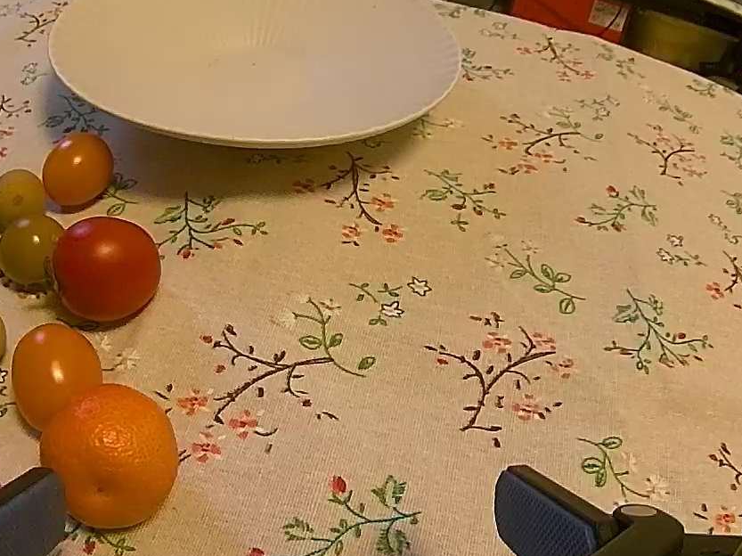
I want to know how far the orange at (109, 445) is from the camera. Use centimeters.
17.8 centimeters
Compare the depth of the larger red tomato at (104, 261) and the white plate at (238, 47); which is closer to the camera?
the larger red tomato
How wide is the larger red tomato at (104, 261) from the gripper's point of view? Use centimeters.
3.8 centimeters
